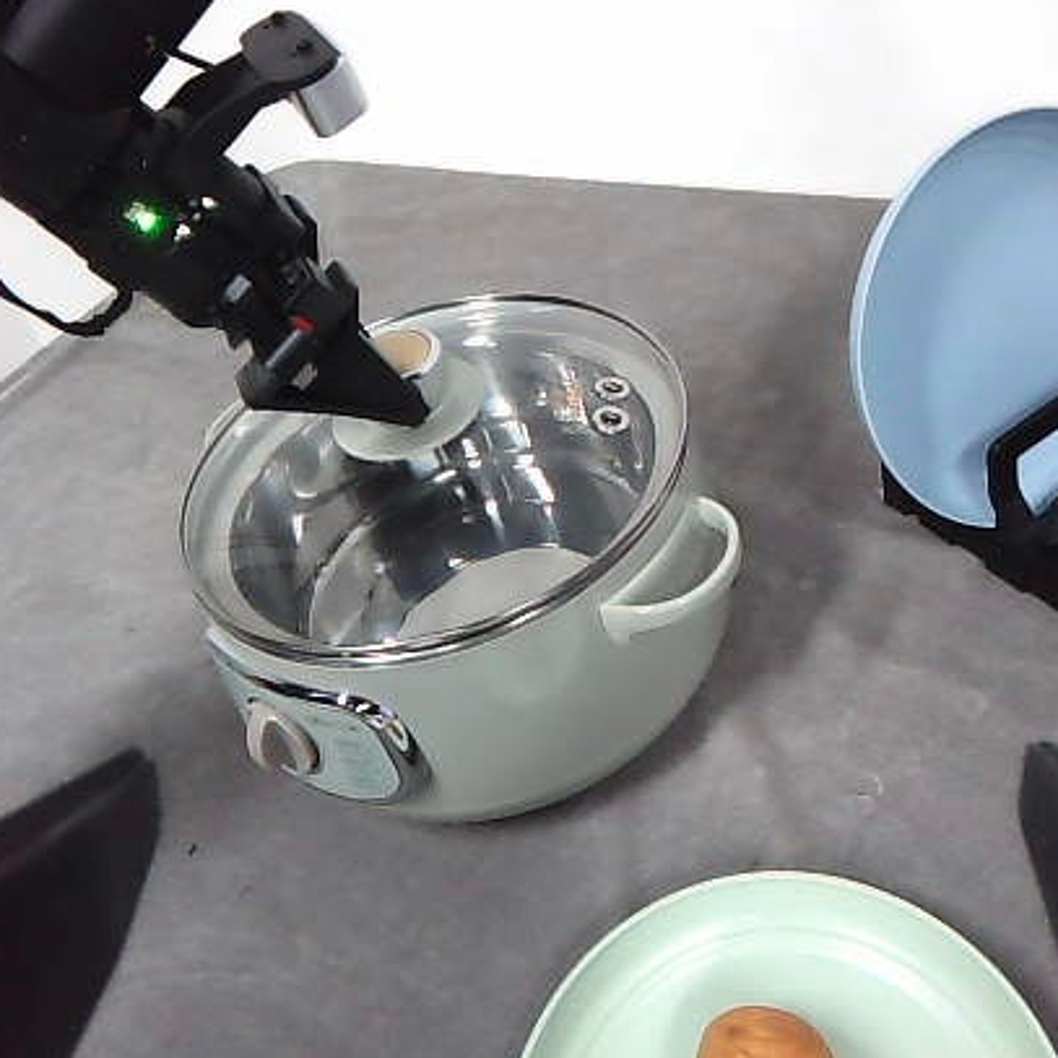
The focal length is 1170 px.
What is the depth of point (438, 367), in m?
0.505
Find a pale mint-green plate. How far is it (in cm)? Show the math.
Position in the image: (939, 1046)
Opposite edges: (552, 1000), (1020, 1000)
Size in the image = 1020 - 552 = 468 px
True size ≈ 17.3 cm
Distance from the camera = focal length * true size / size in the image = 1170 * 17.3 / 468 = 43.2 cm
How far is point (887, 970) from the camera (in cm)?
45.6
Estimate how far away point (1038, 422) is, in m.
0.560
